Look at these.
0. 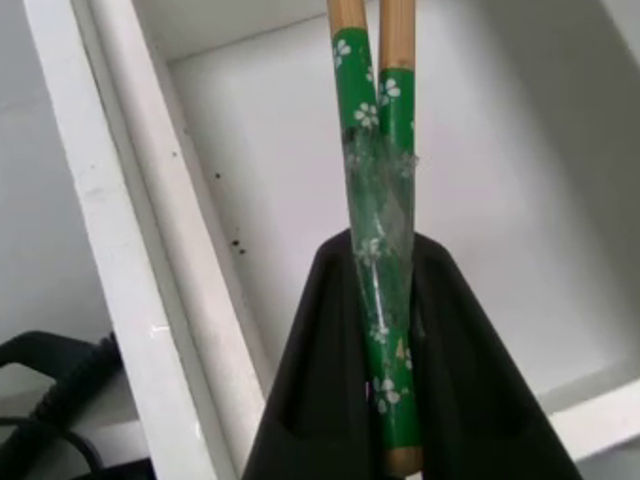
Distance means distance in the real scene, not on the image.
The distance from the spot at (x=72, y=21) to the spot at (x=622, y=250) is 29 centimeters.
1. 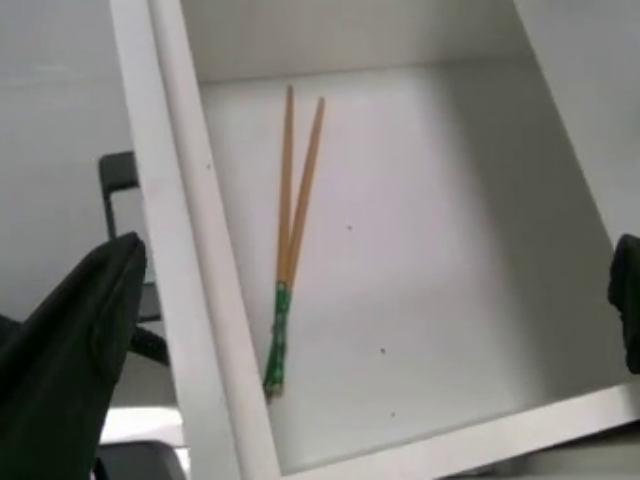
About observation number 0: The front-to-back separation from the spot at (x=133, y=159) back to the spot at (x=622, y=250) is 10 centimeters.
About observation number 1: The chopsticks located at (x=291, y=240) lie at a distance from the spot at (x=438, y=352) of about 12 centimeters.
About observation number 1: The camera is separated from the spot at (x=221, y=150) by 46 centimeters.
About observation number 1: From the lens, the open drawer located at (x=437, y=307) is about 41 centimeters away.
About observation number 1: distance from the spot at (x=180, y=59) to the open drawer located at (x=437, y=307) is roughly 22 centimeters
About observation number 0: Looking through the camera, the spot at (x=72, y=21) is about 23 centimeters away.
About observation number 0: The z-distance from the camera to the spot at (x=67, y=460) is 48 centimeters.
